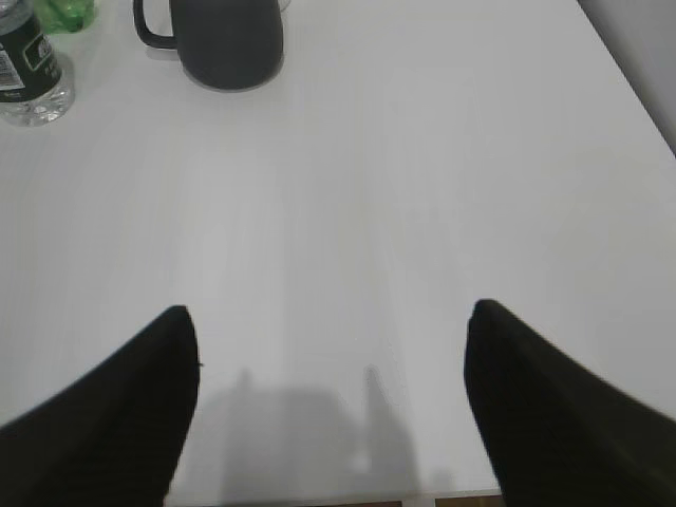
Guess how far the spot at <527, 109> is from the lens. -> 430 millimetres from the camera.
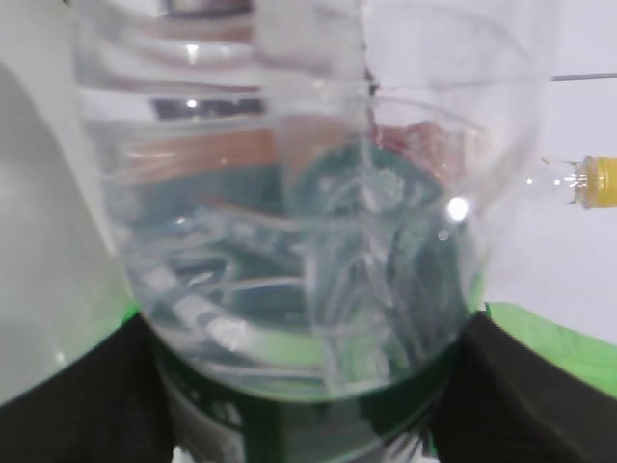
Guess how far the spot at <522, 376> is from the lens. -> 76 millimetres from the camera.
